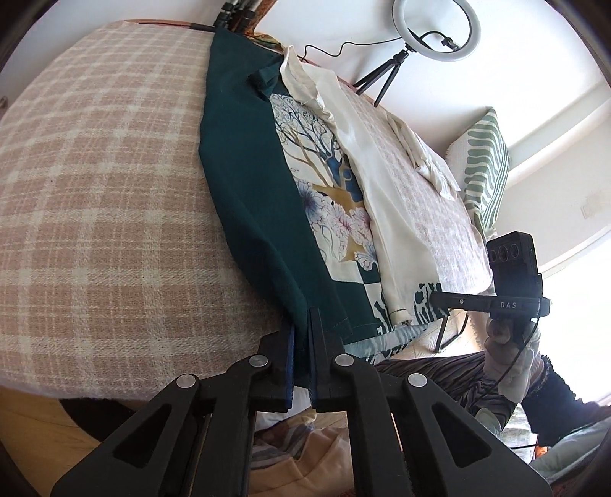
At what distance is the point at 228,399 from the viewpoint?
57 mm

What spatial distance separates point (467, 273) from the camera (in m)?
0.431

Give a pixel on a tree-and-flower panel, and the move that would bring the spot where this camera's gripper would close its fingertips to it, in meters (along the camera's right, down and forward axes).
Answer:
(328, 199), offset (0.026, -0.087, 0.091)

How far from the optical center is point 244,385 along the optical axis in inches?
2.51

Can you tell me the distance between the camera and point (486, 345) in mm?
224

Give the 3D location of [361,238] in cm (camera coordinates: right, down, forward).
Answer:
(6.0, -1.5, 22.7)

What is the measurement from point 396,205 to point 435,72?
0.659 metres

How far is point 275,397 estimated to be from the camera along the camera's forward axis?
0.201 feet

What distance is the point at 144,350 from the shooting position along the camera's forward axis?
3.84 inches

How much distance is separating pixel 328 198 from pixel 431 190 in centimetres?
40.0

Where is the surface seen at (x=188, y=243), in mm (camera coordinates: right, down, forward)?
(-71, -6, 136)

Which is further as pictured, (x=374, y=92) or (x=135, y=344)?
(x=374, y=92)

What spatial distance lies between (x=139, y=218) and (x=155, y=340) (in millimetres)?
76

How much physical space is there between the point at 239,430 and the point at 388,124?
67.4 cm

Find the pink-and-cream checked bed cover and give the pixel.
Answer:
[99, 199]

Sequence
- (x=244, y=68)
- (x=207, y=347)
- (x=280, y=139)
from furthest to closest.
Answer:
(x=244, y=68) → (x=280, y=139) → (x=207, y=347)

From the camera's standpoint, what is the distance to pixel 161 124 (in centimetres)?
15.6

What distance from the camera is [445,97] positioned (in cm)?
61.6

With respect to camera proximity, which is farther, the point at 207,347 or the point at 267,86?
the point at 267,86
